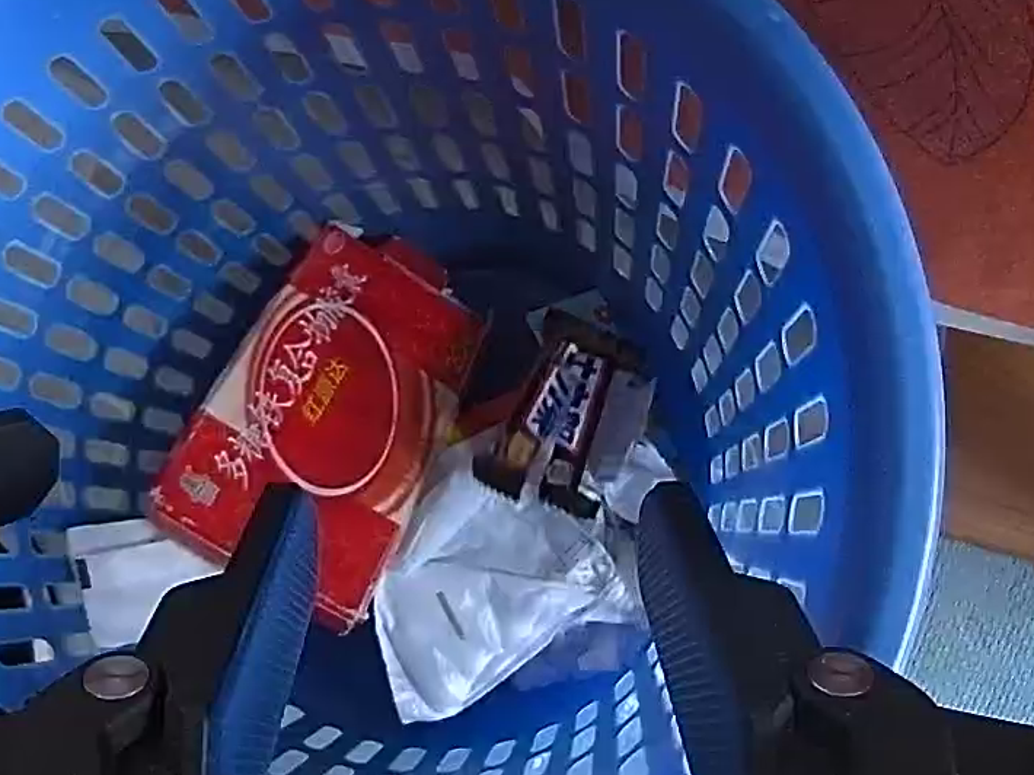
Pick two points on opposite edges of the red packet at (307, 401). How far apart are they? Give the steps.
Actual span ≈ 7.5 cm
Edge pixels: (233, 358), (424, 469)
Span in pixels = √((424 − 233)² + (469 − 358)²) = 221 px
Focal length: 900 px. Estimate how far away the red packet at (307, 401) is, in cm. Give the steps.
Distance from the camera = focal length × actual span ÷ span in pixels = 900 × 7.5 ÷ 221 = 30.5 cm
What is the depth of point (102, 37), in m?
0.213
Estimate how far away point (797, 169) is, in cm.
14.5
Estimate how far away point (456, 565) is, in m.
0.296
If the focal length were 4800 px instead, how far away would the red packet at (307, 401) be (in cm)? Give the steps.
Distance from the camera = focal length × actual span ÷ span in pixels = 4800 × 7.5 ÷ 221 = 162.9 cm
